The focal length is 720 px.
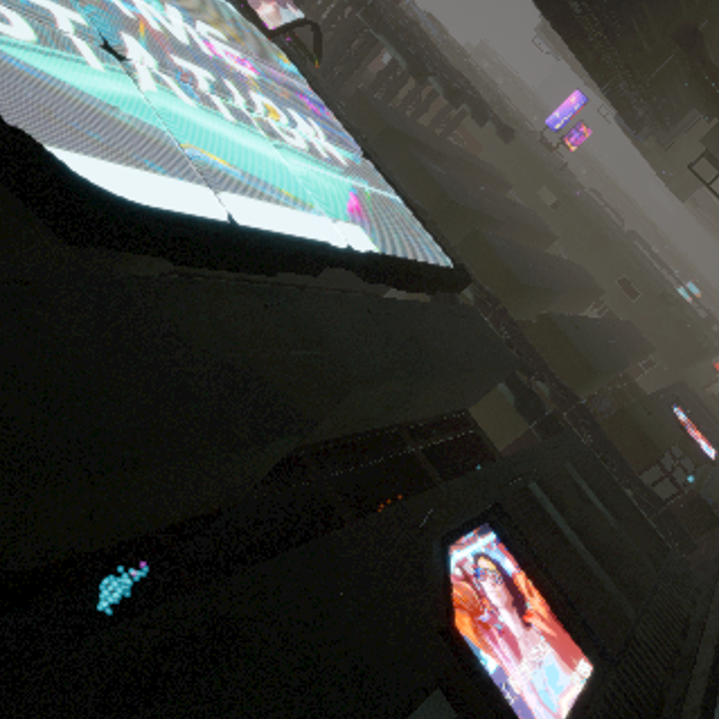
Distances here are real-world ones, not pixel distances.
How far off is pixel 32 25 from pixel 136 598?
637 cm

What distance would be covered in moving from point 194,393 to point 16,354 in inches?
60.6

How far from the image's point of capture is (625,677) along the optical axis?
8.05 m

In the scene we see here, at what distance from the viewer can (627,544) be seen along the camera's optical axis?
1110 cm

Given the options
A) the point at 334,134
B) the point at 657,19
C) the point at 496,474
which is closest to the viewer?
the point at 496,474

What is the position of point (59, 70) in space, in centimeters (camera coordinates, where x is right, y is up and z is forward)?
(-322, 306, 793)

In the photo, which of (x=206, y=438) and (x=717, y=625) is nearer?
(x=206, y=438)

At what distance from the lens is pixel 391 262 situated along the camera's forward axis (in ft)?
36.5

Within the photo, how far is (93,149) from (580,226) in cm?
3219

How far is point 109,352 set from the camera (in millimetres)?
5773

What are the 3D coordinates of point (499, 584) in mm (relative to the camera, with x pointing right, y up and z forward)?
(1491, -2432, 7586)

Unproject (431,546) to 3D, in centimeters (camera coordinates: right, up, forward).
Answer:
(72, -191, 717)

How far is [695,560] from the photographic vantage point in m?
14.8

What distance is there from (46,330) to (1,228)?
1.91 metres

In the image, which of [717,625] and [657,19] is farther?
[657,19]

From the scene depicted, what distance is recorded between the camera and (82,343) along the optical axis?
5.62m

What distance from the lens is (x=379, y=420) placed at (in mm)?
10648

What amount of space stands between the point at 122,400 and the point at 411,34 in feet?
76.4

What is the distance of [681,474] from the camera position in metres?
18.9

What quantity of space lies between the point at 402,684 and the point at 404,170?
16985 millimetres

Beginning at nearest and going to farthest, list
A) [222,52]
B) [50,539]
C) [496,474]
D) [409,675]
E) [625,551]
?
[50,539]
[409,675]
[496,474]
[625,551]
[222,52]

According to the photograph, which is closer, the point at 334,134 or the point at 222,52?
the point at 222,52

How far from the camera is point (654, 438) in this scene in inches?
699
